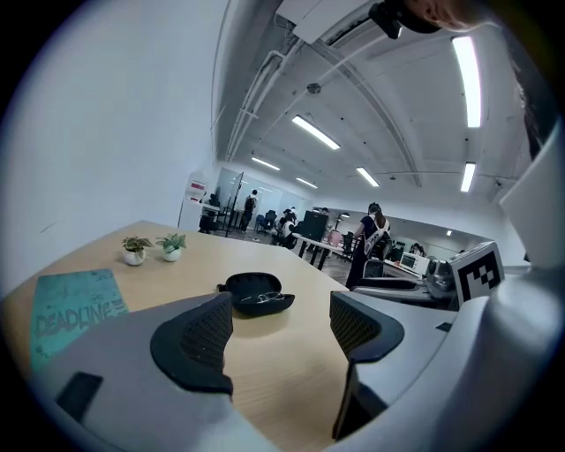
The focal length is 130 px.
### How do the case at x=257, y=292 and the point at x=259, y=171 compare, which is closer to the camera?
The case at x=257, y=292

### closer to camera: the point at x=267, y=125 or the point at x=272, y=320?
The point at x=272, y=320

### Please tell me the depth of the point at x=301, y=118 as seen from the camera. (Unit: cm)
About 207.3 cm

### Tell me if the point at x=161, y=179 is beyond 40 cm from the camera.
Yes

### Would you say the point at x=268, y=260 or the point at x=265, y=274 is farther from the camera?
The point at x=268, y=260

### Compute the norm of the vector from the case at x=257, y=292 to the point at x=161, y=179. (Unit: cm)
About 114.9 cm

